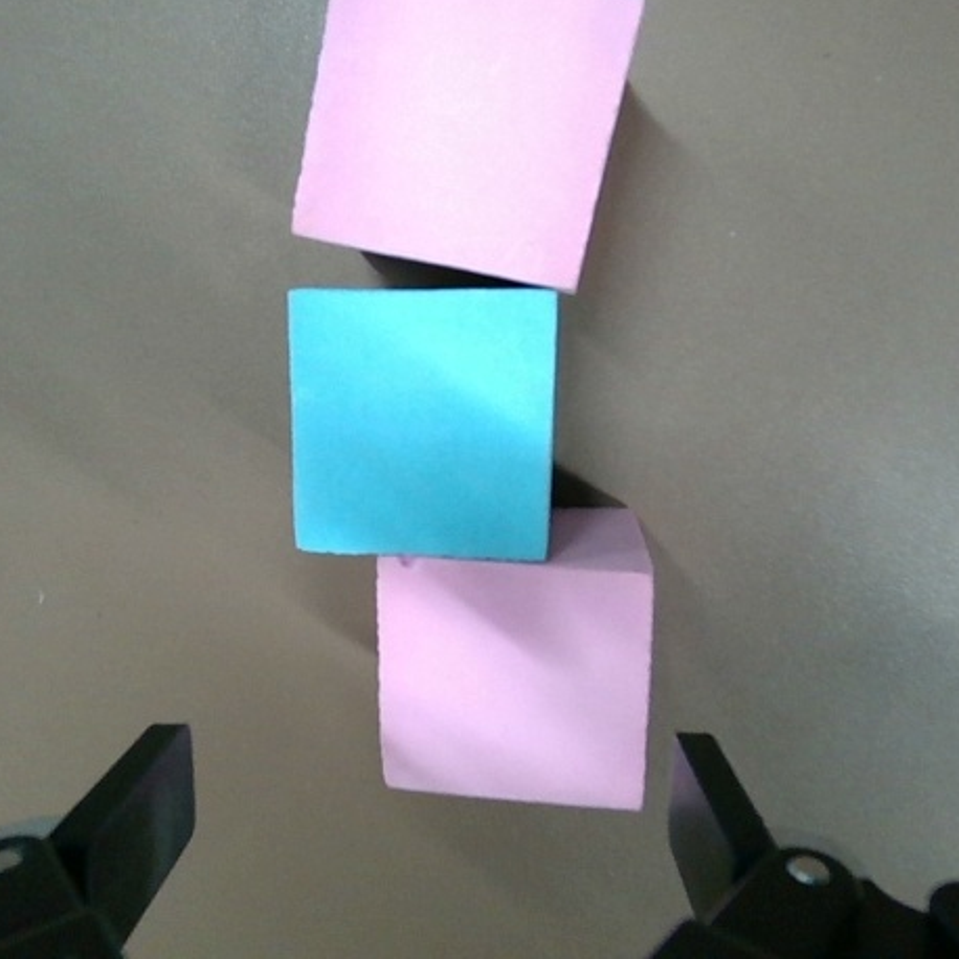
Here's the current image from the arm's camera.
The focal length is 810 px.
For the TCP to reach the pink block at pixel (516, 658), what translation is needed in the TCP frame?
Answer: right by 0.7 inches, up by 0.6 inches and forward by 1.0 inches
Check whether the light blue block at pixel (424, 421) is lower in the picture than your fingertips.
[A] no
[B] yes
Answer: A
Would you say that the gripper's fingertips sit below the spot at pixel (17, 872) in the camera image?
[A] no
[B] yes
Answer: A
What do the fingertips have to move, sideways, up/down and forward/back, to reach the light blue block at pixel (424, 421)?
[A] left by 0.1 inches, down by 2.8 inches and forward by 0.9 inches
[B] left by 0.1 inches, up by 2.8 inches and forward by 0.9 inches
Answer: B
